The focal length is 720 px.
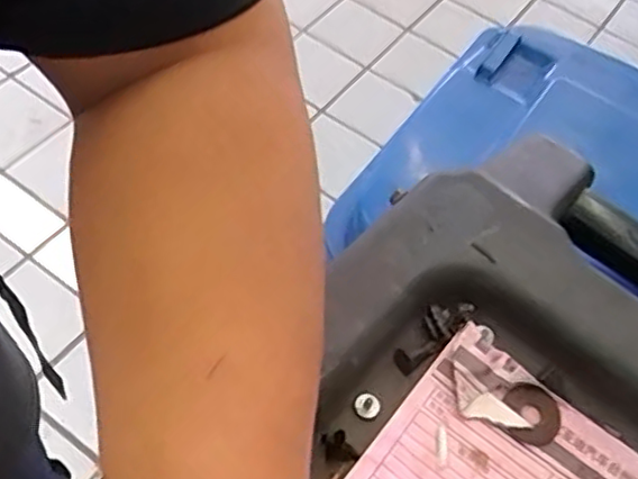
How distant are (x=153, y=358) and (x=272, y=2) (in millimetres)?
146

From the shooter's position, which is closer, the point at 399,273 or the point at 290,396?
the point at 290,396

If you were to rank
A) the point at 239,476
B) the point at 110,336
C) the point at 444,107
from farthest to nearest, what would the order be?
the point at 444,107 → the point at 110,336 → the point at 239,476

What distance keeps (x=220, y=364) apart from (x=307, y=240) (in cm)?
5.7

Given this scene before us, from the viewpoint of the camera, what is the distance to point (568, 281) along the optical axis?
0.371 metres

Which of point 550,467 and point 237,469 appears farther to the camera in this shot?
point 550,467

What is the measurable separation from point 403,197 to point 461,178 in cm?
3.6

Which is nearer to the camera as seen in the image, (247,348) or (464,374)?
(247,348)

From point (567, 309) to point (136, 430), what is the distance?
0.748 ft

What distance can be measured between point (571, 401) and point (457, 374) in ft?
0.195

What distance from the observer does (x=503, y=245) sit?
379 millimetres

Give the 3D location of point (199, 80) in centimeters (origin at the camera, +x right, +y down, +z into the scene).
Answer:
(-4.3, -5.7, 25.9)

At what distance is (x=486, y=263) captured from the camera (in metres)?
0.375

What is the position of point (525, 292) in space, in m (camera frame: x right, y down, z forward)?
(0.105, 0.027, 0.367)

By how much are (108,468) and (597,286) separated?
25.7 cm

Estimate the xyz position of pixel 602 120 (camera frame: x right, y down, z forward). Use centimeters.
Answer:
(31.9, -13.3, 80.9)

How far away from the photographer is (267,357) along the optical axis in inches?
9.41

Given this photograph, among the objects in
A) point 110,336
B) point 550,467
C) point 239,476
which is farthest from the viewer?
point 550,467

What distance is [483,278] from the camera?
14.59 inches

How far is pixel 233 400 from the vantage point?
231mm

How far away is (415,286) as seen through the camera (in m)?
0.365

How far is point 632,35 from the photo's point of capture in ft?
7.471

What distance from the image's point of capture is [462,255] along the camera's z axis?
0.374 meters
